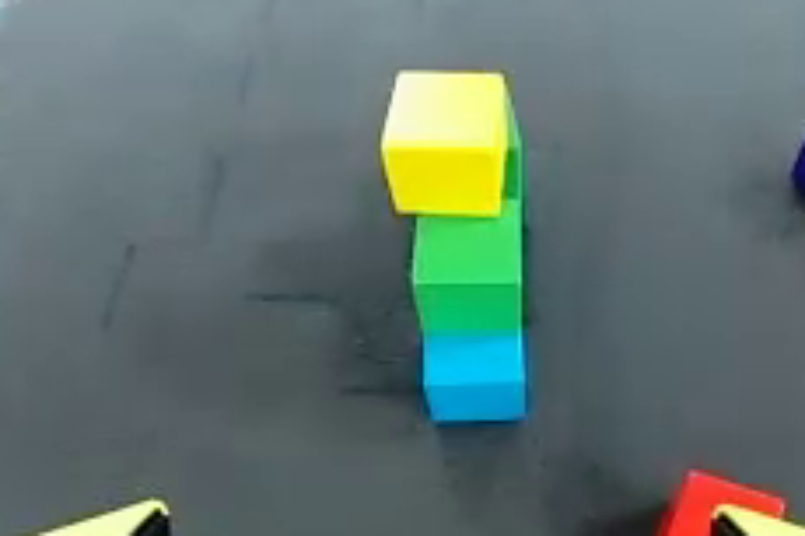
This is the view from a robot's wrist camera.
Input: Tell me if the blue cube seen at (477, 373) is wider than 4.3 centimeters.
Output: No
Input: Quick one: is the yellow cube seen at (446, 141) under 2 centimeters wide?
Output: No
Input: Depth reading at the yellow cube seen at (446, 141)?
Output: It's roughly 19.1 centimeters from the lens.
